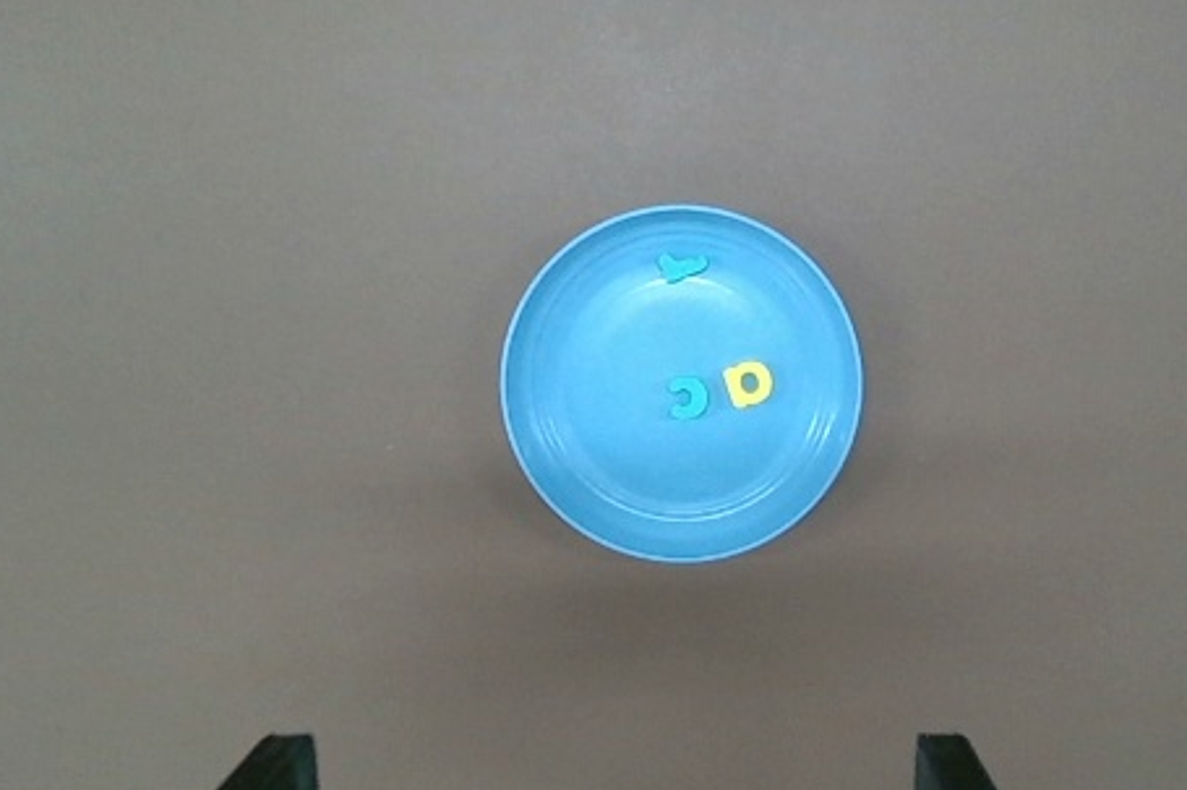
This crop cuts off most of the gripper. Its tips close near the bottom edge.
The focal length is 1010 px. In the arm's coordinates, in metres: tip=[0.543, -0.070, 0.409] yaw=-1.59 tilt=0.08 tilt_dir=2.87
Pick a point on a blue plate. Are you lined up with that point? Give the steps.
Blue plate: at (684, 355)
Going straight down, the gripper lands at: (679, 366)
Gap right in the picture ≈ 0.003 m
Gap up in the picture ≈ 0.006 m
Picture right, in the arm's axes = (cos(yaw), sin(yaw)) = (cos(-1.59), sin(-1.59)) = (-0.019, -1.000)
Picture up, in the arm's axes = (-sin(yaw), cos(yaw)) = (1.000, -0.019)
Move = gap right × picture right + gap up × picture up = 0.003 × (-0.019, -1.000) + 0.006 × (1.000, -0.019) = (0.006, -0.003) m
Goal = tip + move = (0.543, -0.070) + (0.006, -0.003) = (0.549, -0.073) m
Length of the move = √(0.006² + (-0.003)²) = 0.007 m
Lined up (within 0.02 m)? 0.007 < 0.02, so yes
